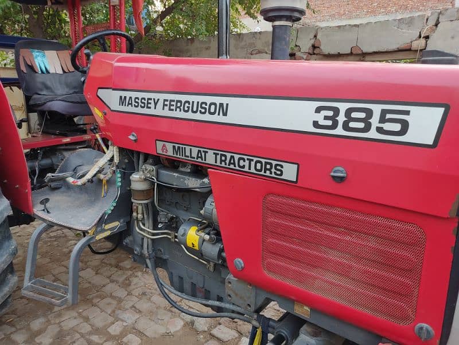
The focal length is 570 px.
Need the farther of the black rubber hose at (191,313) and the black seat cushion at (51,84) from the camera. The black seat cushion
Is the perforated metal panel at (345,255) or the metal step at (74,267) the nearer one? The perforated metal panel
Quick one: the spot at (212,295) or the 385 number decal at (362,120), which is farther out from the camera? The spot at (212,295)
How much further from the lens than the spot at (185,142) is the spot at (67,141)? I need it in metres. 1.3 metres
